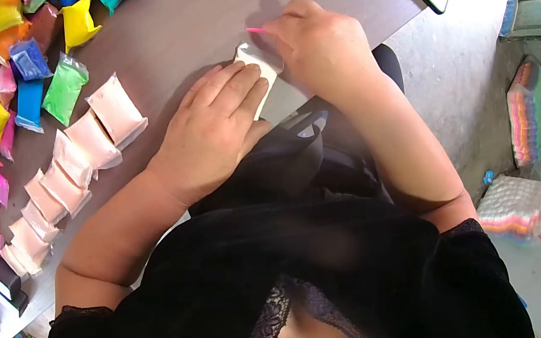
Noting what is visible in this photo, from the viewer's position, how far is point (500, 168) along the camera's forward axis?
1479 millimetres

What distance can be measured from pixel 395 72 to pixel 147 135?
1.542 feet

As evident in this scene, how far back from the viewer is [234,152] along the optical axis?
0.241m

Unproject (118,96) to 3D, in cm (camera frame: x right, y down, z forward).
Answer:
(-16.6, -7.4, 23.7)

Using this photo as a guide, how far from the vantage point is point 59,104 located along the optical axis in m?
0.221

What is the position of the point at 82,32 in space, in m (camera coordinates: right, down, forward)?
(-0.207, -0.141, 0.196)

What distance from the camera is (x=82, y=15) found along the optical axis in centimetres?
18.6

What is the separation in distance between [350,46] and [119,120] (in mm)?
249

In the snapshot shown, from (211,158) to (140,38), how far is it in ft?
0.528

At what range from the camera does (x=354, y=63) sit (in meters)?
0.204

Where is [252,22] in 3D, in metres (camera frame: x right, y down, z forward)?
(-0.021, -0.163, 0.255)

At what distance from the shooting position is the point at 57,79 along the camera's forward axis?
0.212m

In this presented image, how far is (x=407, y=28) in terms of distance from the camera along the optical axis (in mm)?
982

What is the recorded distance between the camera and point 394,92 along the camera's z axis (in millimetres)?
226

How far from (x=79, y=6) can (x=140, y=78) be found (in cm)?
12.0

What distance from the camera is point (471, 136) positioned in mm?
1253
